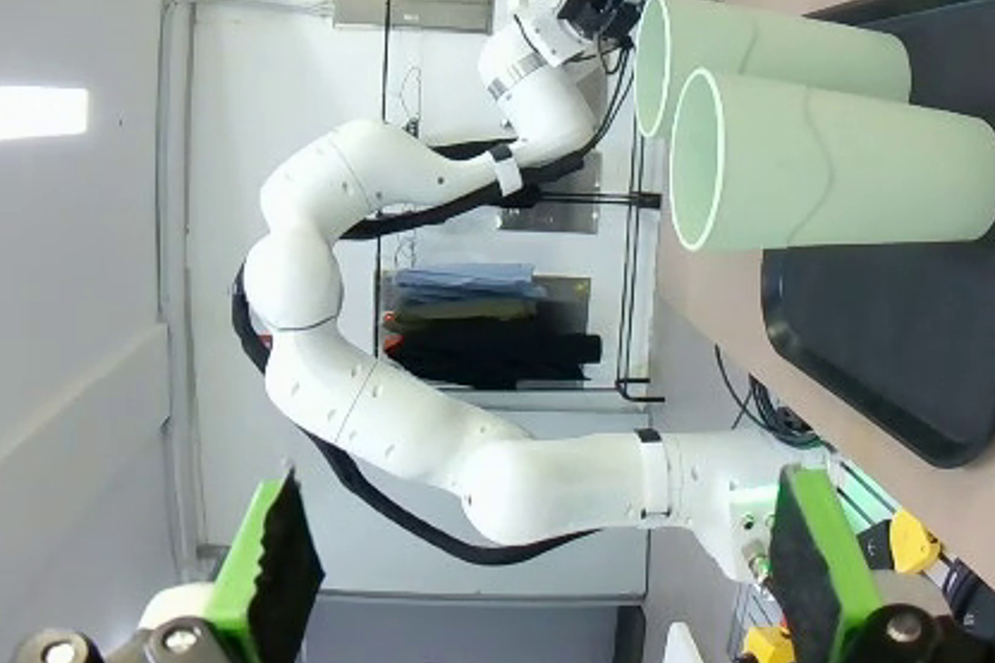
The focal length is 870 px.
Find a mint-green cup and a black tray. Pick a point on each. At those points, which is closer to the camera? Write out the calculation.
Mint-green cup: pixel (776, 163), depth ≈ 36.8 cm
Black tray: pixel (905, 331), depth ≈ 48.8 cm
Comparison: 36.8 < 48.8
Answer: mint-green cup
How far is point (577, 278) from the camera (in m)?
4.00
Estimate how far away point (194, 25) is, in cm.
421.4
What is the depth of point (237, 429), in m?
4.28
